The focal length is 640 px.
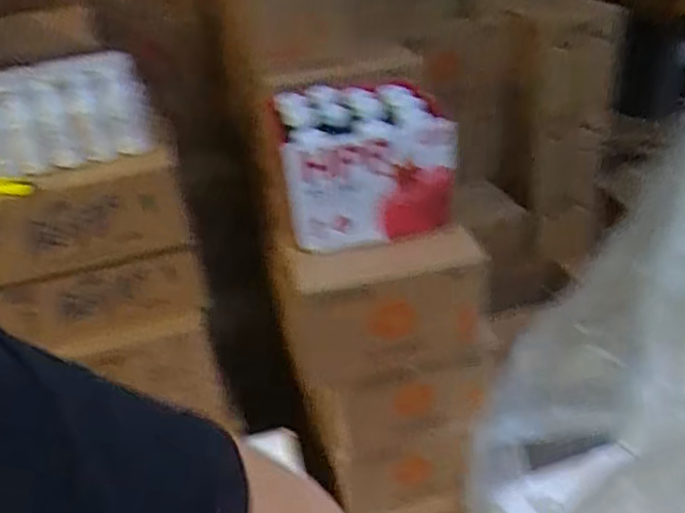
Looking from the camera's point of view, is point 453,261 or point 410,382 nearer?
point 453,261

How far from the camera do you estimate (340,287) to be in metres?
0.919

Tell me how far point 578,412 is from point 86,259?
2.840 feet

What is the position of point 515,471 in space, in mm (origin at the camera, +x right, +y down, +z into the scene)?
(302, 376, 1125)

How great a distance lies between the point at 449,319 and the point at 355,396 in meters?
0.206

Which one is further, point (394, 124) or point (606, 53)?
point (606, 53)

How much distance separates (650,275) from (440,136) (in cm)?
33.6

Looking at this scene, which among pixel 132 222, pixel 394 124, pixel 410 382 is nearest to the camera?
pixel 394 124

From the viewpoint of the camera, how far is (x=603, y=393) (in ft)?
3.328

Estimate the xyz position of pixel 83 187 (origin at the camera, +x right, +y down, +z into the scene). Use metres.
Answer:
(-0.422, -0.113, 1.051)

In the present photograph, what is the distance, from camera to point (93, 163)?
108.8 cm

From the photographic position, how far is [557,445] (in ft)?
3.534

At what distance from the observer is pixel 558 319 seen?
1006 mm

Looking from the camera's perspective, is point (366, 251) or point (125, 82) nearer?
point (366, 251)

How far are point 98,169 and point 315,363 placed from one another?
1.604 feet

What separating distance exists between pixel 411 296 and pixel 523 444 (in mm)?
391

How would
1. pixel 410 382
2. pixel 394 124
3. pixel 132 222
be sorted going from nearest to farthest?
1. pixel 394 124
2. pixel 410 382
3. pixel 132 222

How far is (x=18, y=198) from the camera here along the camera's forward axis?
104.2 centimetres

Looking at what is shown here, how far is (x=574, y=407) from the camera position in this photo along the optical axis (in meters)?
1.045

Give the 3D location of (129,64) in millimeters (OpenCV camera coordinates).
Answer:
(-371, -336, 1124)

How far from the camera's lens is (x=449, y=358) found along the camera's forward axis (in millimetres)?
991

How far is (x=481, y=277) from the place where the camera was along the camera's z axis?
35.06 inches

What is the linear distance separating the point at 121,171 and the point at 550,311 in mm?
736
